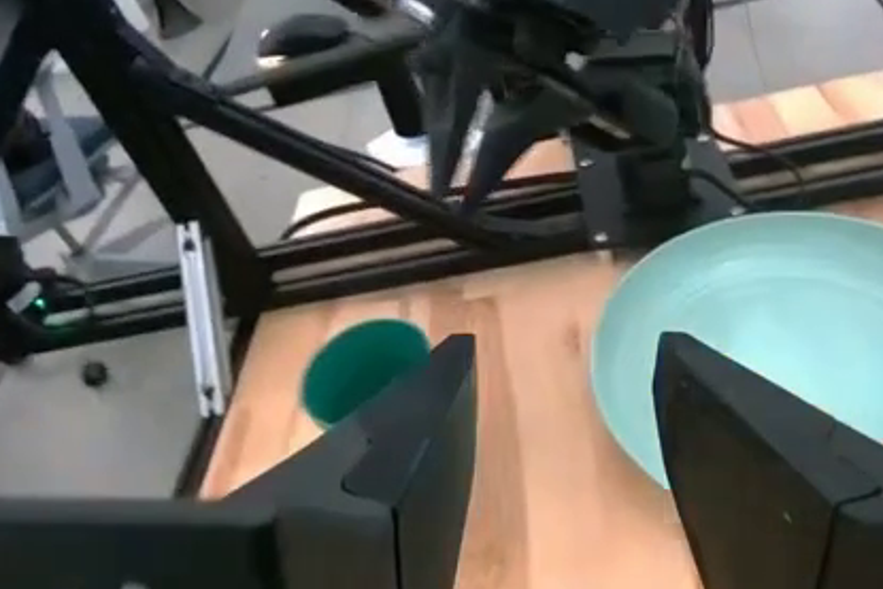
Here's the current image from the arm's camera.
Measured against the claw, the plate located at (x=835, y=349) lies right.
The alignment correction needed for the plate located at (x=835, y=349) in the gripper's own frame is 20.2 cm to the right and 16.0 cm down.
